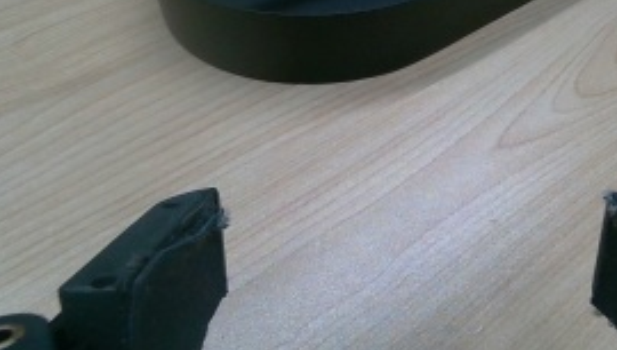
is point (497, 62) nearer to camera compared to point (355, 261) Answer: No
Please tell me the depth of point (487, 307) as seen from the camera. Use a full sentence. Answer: The distance between the lens and point (487, 307) is 13.2 centimeters.
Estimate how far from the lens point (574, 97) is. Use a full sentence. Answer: The distance between the lens and point (574, 97) is 18.4 centimeters.
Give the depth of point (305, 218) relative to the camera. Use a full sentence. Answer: From the lens, point (305, 218) is about 15.8 centimeters away.
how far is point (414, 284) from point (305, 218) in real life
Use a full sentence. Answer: The 3D distance between point (305, 218) and point (414, 284) comes to 4.1 centimeters.
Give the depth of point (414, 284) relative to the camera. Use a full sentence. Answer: Looking through the camera, point (414, 284) is about 13.9 centimeters away.
